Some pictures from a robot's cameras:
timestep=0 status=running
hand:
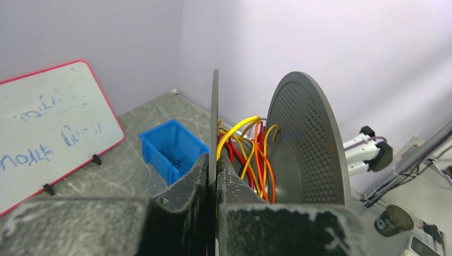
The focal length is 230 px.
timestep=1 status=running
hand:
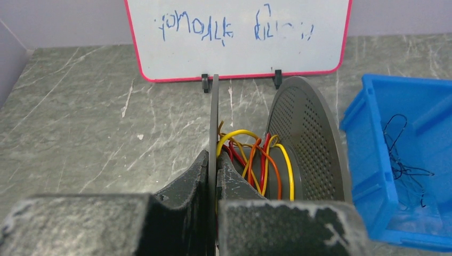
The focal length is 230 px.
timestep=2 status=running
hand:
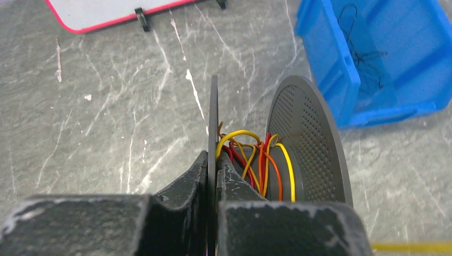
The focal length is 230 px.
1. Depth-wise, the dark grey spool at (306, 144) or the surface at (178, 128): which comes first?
the dark grey spool at (306, 144)
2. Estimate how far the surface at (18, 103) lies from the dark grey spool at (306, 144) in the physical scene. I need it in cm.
48.5 cm
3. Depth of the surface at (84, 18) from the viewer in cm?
40.6 cm
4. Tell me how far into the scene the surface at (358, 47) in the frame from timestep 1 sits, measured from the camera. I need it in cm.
55.4 cm
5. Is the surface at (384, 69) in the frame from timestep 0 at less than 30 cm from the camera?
no
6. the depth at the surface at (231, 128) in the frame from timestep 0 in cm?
107.1 cm
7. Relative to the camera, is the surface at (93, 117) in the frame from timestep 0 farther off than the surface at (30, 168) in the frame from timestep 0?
yes
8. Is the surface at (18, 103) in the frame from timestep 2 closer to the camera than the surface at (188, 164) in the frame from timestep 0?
yes
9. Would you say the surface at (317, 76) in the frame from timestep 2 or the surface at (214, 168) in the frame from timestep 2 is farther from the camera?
the surface at (317, 76) in the frame from timestep 2
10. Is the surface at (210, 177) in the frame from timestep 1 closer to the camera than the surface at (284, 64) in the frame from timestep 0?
yes
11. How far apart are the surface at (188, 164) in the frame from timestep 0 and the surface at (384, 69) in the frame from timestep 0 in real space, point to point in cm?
70.5 cm
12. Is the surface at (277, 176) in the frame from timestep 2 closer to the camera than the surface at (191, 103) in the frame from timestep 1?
yes
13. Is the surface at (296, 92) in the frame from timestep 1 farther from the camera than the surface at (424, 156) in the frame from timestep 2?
no
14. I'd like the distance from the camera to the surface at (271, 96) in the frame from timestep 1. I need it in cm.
48.8 cm
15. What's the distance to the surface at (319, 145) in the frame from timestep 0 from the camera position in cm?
14.7 cm
